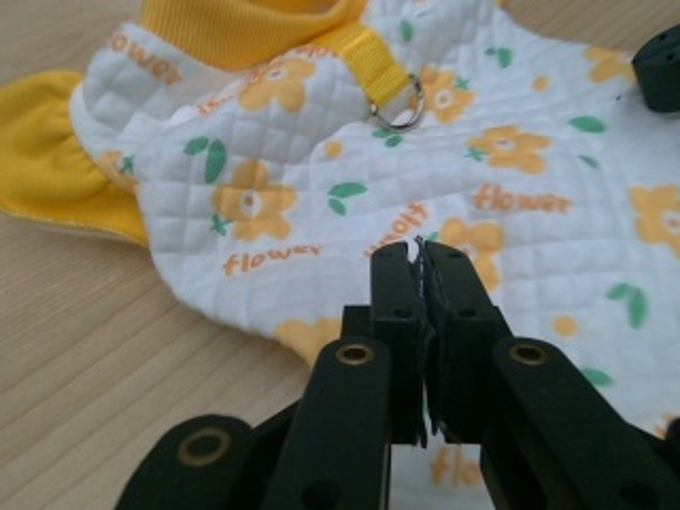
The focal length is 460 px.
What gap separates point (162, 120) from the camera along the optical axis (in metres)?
0.18

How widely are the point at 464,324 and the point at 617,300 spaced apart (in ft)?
0.33

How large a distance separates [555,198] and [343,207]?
7.6 centimetres

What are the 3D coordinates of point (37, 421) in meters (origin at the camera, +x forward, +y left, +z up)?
(0.146, 0.092, -0.051)

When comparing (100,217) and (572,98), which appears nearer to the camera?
(100,217)

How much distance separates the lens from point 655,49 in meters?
0.16

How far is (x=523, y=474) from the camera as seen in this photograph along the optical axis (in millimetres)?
62

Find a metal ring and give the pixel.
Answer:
(398, 105)

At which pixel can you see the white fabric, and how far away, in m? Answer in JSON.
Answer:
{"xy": [511, 200], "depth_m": 0.159}

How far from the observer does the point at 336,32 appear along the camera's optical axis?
7.35 inches

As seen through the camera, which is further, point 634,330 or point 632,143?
point 632,143

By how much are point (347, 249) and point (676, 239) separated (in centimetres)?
11.4

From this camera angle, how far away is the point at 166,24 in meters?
0.17

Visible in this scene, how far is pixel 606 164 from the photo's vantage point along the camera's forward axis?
6.51 inches

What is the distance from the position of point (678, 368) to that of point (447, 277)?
0.323 feet

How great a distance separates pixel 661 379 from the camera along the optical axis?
0.427ft

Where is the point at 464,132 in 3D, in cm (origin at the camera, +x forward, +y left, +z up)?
(17.8, -4.9, 4.8)

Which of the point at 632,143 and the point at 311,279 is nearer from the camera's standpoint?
the point at 311,279

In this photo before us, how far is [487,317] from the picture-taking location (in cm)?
7.2
